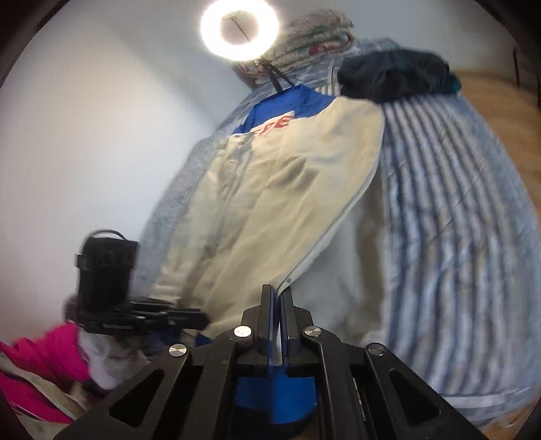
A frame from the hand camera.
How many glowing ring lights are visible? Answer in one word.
One
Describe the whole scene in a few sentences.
A black gripper reaches toward a cream garment with some blue fabric, laid out on a bed with blue and white striped bedding. A glowing ring light stands near the far end, close to a folded stack of patterned cloth and a dark bundle. Another black device and some bright pink fabric are visible at the left, beside a pale wall.
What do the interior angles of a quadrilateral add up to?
The interior angles of a quadrilateral add up to 360 degrees.
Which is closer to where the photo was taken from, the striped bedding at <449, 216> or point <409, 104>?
the striped bedding at <449, 216>
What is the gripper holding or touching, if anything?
Possibly touching the cream-colored cloth
